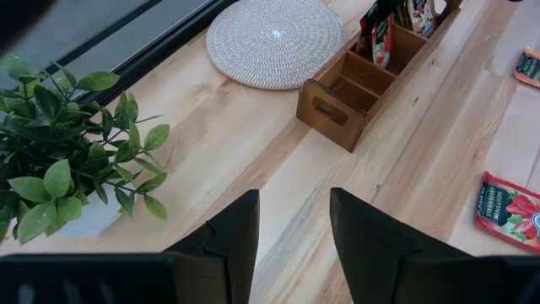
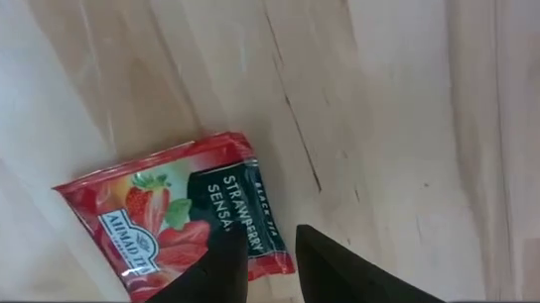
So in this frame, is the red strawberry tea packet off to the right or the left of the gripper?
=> Left.
